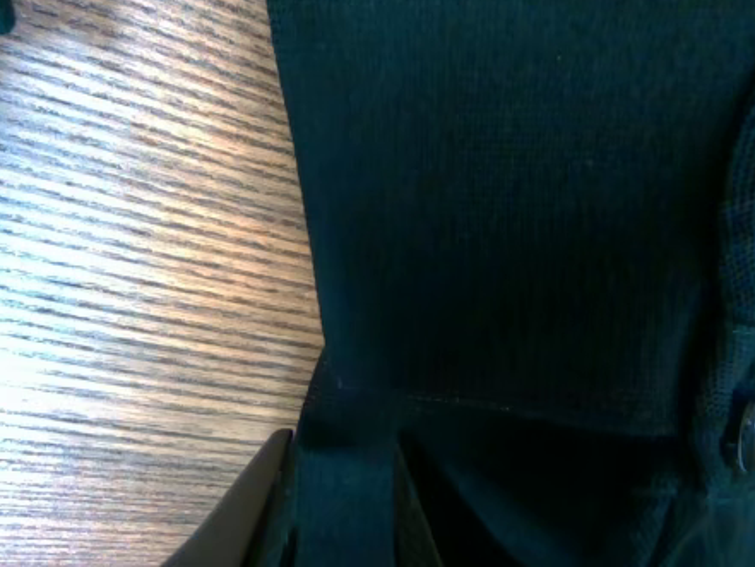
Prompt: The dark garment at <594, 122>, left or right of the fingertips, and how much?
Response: right by 3.4 cm

